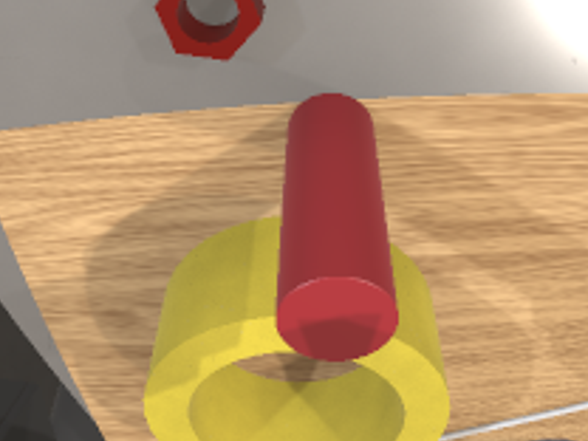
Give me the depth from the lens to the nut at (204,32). 0.188 m.
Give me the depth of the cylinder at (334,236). 0.151 m.
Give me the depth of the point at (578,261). 0.246 m.
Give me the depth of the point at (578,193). 0.226 m.
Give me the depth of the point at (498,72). 0.199 m.
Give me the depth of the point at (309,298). 0.145 m.
